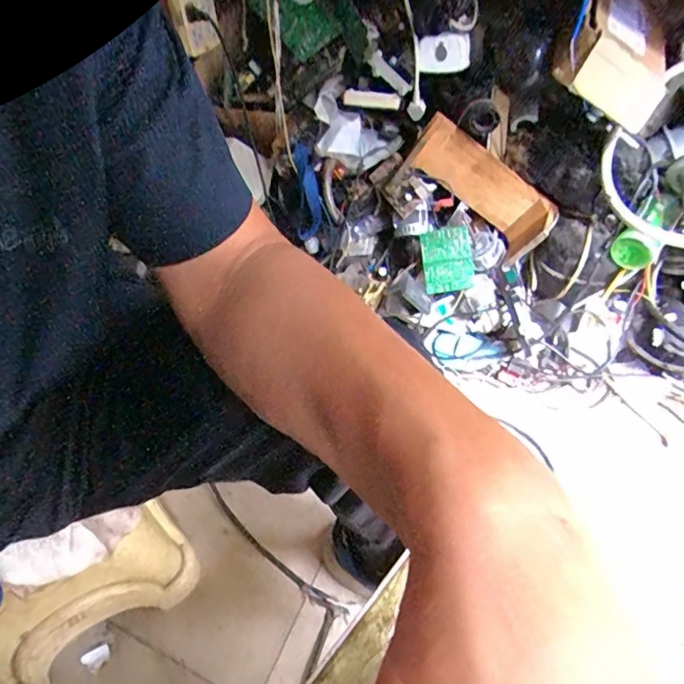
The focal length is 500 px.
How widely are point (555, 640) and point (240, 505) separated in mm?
770

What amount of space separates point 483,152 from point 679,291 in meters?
0.45

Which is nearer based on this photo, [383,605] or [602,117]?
[383,605]

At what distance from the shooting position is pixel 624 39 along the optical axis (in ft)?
2.44

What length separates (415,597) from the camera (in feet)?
0.40

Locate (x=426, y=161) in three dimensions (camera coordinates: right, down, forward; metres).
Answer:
(0.172, -0.368, 1.014)

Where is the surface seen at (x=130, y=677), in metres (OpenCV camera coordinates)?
(-0.285, 0.452, 0.671)

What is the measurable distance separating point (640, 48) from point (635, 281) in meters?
0.39

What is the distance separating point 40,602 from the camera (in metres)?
0.58

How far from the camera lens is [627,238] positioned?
856 mm

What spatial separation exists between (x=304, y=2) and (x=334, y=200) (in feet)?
1.15

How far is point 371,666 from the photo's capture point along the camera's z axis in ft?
0.88

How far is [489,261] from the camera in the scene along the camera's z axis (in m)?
1.01

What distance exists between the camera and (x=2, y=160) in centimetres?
43.2

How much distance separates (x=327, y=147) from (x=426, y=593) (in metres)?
0.95

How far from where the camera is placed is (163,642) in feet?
2.28

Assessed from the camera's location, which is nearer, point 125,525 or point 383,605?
point 383,605

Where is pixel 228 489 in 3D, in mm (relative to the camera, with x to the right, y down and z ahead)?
(-190, 248, 837)

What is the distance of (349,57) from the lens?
3.060ft

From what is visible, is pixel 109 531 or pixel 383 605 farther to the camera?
pixel 109 531

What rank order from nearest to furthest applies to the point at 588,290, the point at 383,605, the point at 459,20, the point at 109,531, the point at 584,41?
the point at 383,605, the point at 109,531, the point at 584,41, the point at 459,20, the point at 588,290

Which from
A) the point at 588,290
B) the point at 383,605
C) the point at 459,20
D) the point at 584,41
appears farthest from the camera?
the point at 588,290

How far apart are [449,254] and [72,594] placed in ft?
2.65
